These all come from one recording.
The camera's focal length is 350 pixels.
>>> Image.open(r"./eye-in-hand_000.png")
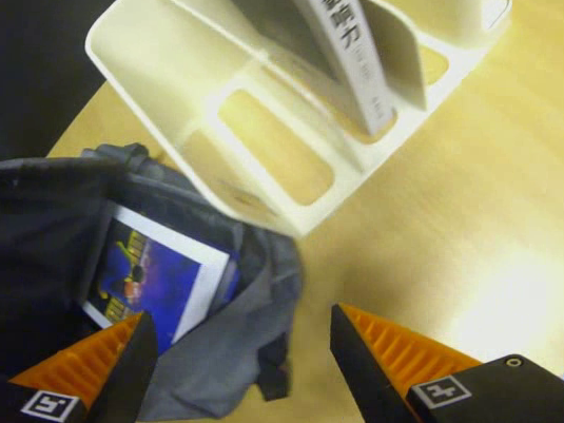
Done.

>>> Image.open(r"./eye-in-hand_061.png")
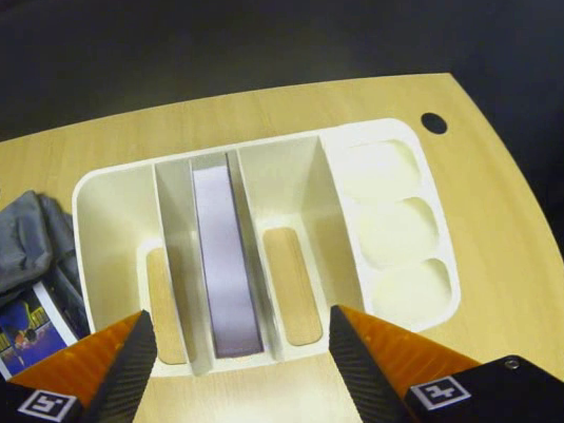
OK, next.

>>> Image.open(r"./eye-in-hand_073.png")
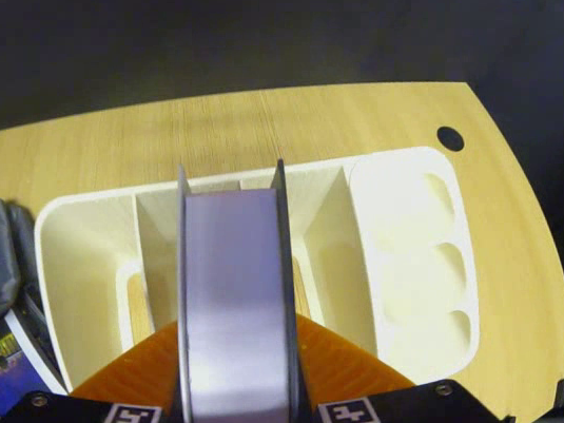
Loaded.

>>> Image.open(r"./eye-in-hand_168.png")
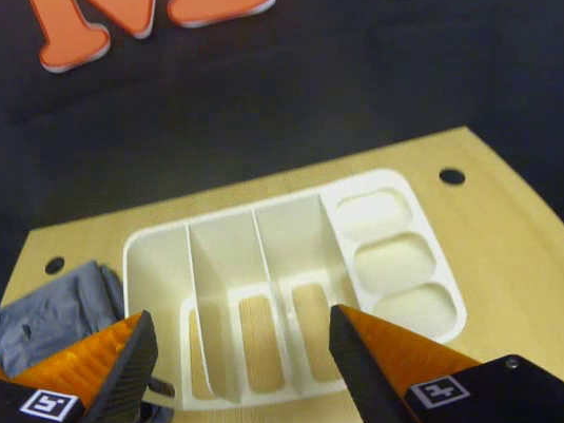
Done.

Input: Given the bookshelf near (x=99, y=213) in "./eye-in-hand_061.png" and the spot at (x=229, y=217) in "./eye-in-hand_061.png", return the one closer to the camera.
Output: the spot at (x=229, y=217) in "./eye-in-hand_061.png"
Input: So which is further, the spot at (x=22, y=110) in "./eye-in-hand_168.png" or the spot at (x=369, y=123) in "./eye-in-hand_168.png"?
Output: the spot at (x=369, y=123) in "./eye-in-hand_168.png"
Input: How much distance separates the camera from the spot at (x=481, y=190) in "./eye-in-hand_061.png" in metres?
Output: 0.521 meters
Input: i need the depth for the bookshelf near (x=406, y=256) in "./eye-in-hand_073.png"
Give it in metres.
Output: 0.264 meters
